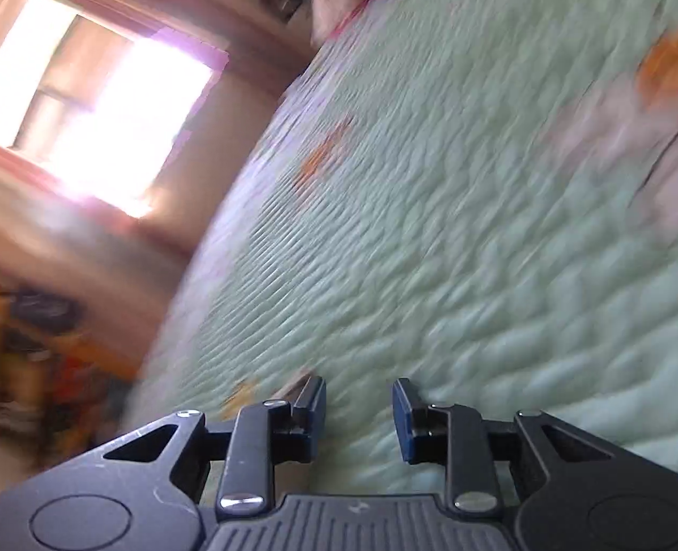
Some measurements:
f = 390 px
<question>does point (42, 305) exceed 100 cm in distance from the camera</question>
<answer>Yes.</answer>
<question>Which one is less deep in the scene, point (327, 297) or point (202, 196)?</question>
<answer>The nearer one is point (327, 297).</answer>
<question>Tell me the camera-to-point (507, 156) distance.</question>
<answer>Roughly 11.8 cm.</answer>
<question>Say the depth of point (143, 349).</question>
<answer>About 204.2 cm from the camera.</answer>
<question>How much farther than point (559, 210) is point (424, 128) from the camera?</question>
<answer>Approximately 9.4 cm.</answer>
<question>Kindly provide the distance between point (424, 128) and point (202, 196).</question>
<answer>Approximately 207.0 cm.</answer>
